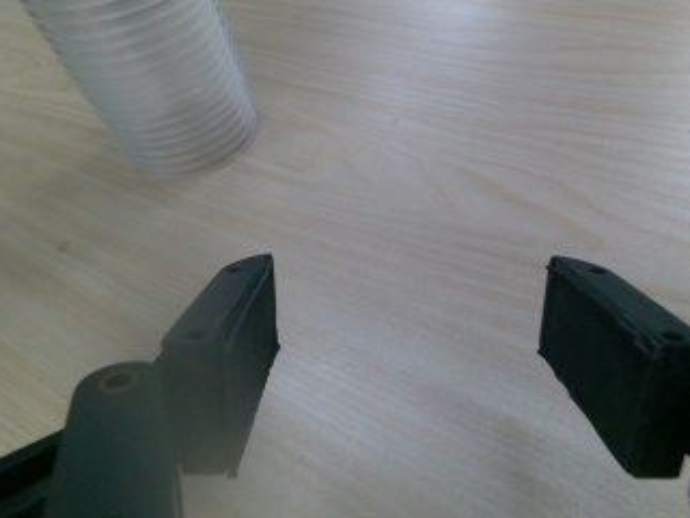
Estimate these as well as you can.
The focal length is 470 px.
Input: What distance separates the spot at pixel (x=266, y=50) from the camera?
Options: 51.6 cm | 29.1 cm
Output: 29.1 cm
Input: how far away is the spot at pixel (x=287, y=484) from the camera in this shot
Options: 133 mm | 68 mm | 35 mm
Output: 133 mm
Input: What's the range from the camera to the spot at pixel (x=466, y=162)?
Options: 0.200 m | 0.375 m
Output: 0.200 m
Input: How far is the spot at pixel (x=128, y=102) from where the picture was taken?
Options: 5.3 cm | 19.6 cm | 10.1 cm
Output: 19.6 cm
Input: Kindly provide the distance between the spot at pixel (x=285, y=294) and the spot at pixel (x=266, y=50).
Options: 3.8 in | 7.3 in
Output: 7.3 in
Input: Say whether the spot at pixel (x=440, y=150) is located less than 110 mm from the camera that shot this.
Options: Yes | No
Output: No
